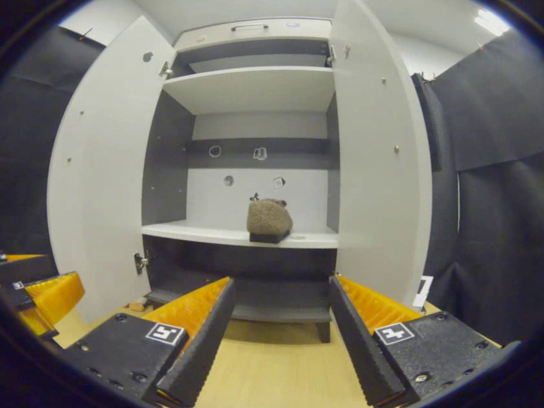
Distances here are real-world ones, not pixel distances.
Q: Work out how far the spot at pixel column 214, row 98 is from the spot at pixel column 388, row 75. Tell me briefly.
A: Best guess: 54.4 cm.
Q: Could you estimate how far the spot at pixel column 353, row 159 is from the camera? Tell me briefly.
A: About 31.7 cm from the camera.
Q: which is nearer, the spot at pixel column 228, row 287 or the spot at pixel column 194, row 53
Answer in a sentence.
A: That's the spot at pixel column 228, row 287.
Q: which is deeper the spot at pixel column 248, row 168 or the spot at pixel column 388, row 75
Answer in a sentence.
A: The spot at pixel column 248, row 168 is further.
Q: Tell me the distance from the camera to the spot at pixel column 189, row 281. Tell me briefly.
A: Roughly 53.5 cm from the viewpoint.
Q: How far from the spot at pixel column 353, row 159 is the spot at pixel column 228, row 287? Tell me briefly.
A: Estimated: 28.8 cm.
